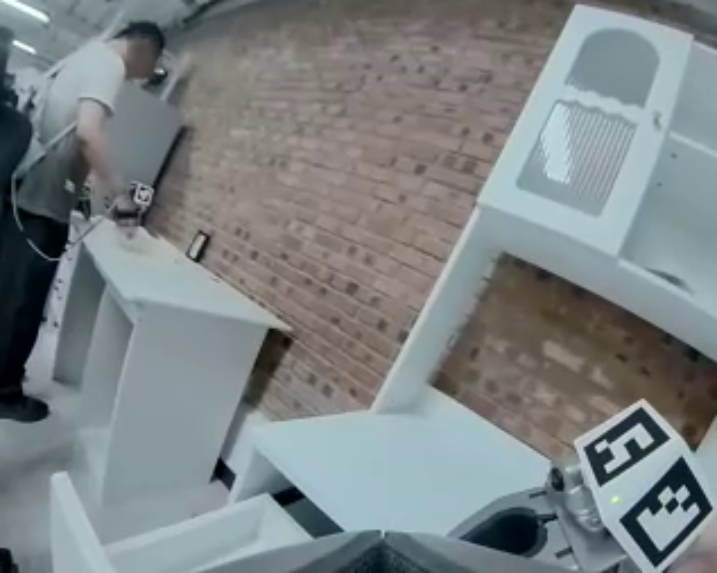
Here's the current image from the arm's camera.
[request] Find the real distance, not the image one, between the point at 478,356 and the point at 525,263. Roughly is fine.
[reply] ~12 in.
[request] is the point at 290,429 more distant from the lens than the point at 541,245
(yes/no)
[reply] No.
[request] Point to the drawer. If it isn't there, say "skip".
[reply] 150,544
